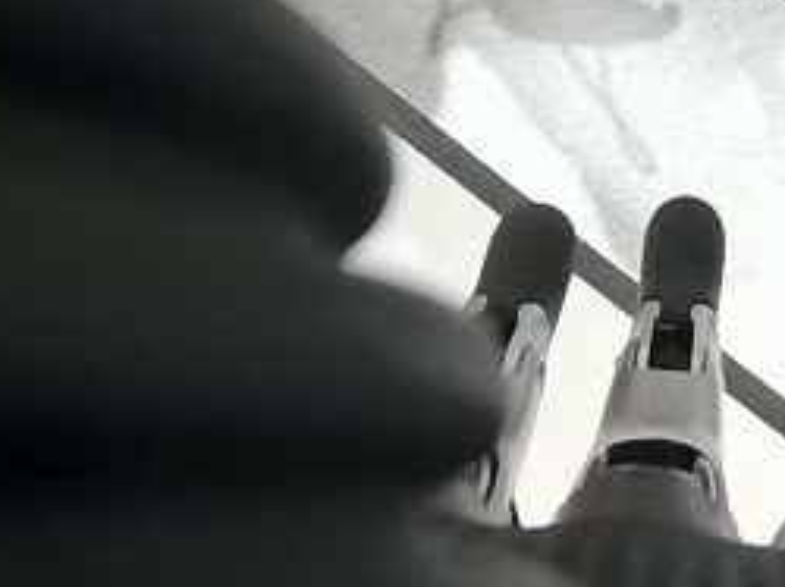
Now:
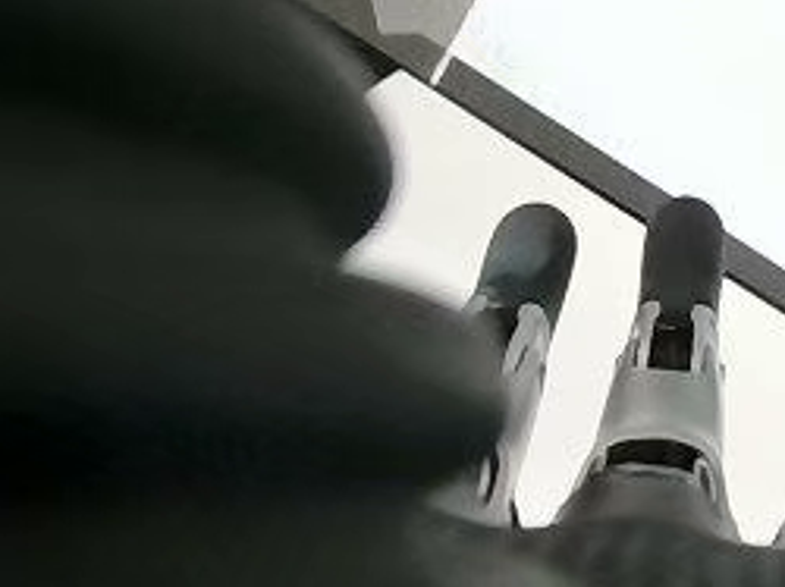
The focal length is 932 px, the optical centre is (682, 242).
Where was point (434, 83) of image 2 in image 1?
hidden
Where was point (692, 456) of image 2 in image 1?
on the gripper
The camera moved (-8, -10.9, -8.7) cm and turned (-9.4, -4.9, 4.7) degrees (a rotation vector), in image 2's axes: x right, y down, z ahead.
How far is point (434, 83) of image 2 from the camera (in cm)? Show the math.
Match in image 1: hidden, so can't triangulate
Depth by eye: about 57.4 cm
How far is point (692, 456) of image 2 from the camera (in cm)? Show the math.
Match in image 1: it moves with the camera, so can't triangulate
Depth by eye: about 10.6 cm
